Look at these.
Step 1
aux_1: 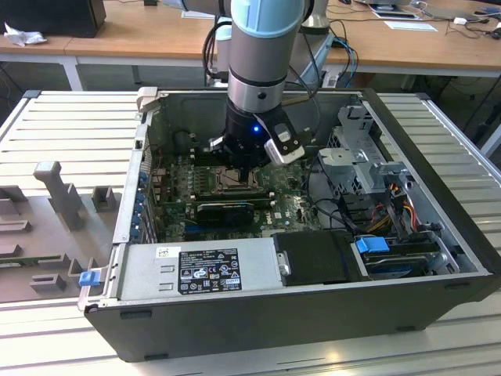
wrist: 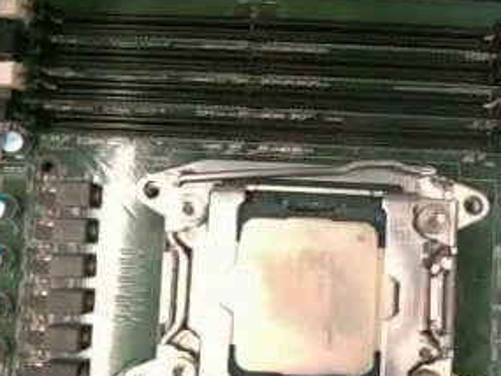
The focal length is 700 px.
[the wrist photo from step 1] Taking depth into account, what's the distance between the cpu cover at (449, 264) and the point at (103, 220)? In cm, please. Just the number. 10
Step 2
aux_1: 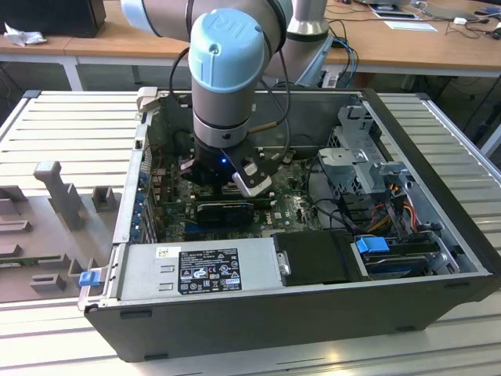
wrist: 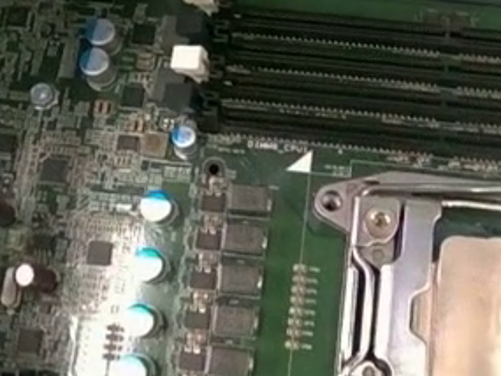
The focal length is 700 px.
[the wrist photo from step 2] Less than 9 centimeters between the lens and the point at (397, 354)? No.
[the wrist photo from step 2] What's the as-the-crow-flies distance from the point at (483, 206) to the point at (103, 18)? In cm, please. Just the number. 11
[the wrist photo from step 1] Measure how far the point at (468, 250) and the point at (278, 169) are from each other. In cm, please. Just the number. 6
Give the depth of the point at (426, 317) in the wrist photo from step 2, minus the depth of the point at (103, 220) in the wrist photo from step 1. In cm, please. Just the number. -4
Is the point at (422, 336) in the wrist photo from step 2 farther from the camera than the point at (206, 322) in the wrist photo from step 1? No.
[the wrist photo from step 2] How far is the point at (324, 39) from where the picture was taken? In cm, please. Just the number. 19
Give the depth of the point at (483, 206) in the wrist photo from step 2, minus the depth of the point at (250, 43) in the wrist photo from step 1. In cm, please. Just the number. -3
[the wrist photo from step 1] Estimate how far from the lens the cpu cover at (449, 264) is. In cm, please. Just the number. 19
